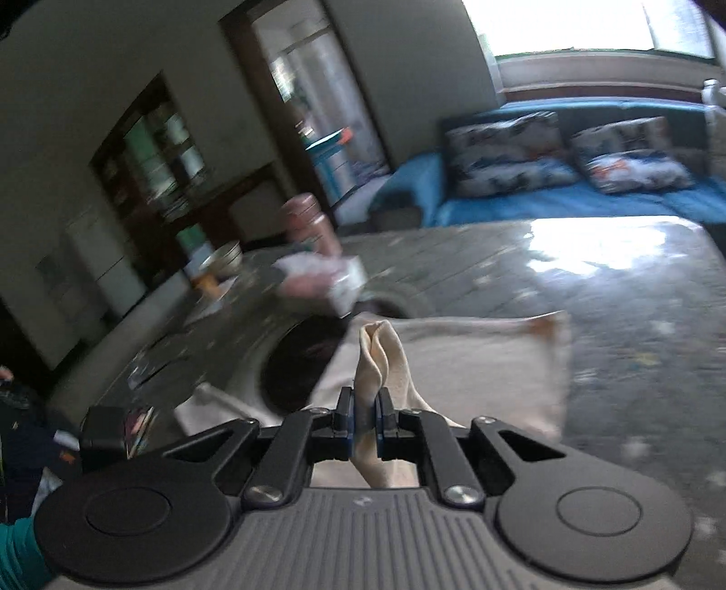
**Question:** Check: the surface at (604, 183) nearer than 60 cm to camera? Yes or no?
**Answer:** No

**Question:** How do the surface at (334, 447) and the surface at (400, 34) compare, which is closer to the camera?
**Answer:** I'd say the surface at (334, 447).

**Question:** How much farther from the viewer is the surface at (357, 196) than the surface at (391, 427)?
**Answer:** About 329.6 cm further away.

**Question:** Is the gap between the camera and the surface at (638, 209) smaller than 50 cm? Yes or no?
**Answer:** No

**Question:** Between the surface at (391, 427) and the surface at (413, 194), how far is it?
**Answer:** About 132.5 cm.

